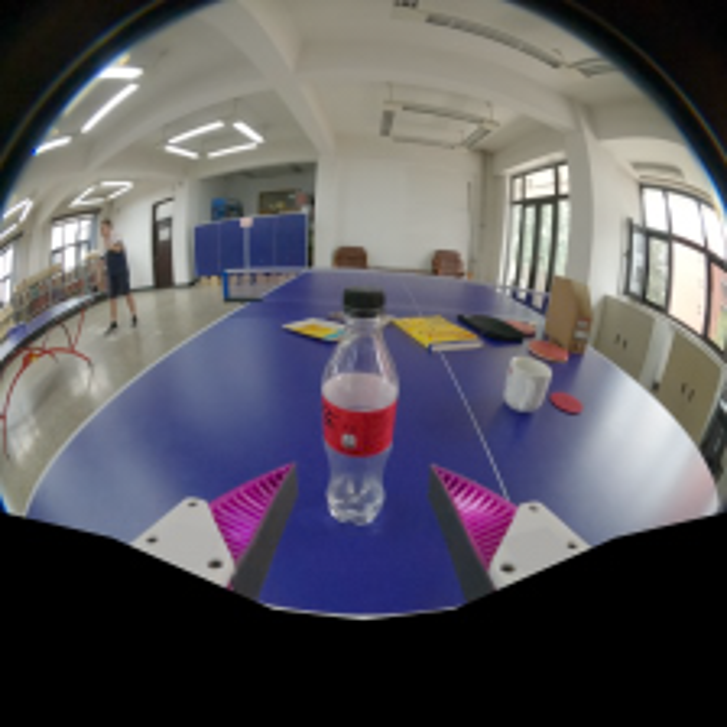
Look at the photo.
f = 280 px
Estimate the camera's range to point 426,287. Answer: About 1793 mm.
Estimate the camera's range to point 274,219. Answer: About 5567 mm.
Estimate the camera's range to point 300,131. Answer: About 4457 mm.
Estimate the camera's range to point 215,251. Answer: About 5963 mm.
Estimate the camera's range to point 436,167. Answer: About 5180 mm.
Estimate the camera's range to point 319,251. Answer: About 5817 mm.
